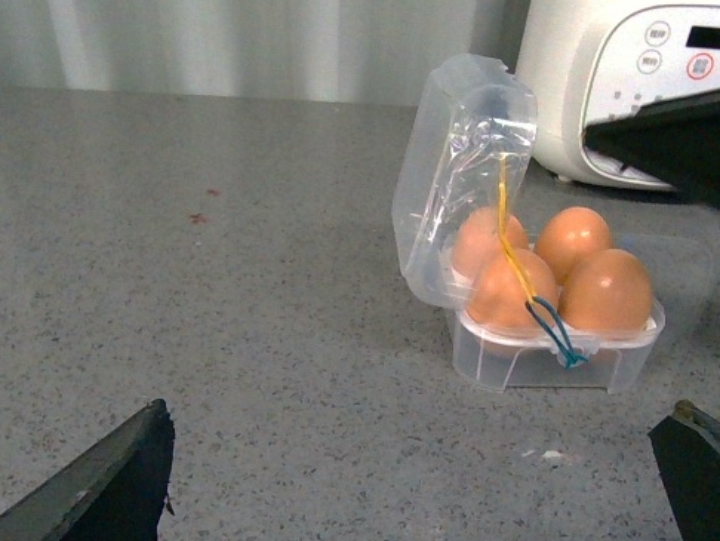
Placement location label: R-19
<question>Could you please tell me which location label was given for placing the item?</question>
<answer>The location label given is R-19.</answer>
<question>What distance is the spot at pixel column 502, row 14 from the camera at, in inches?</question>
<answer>~27.0 inches</answer>
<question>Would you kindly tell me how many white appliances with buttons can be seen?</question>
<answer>There is one white appliance with buttons in view.</answer>
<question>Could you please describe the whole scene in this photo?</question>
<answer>A clear plastic container with its lid raised sits on a speckled grey surface, holding brown eggs, with a yellow and blue cord hanging at its front. Behind it is a white appliance with buttons on its front, and a pale curtain-like backdrop runs along the back. Dark gripper parts are visible at the edges of the view.</answer>
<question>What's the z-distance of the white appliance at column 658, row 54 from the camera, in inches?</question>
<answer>~17.1 inches</answer>
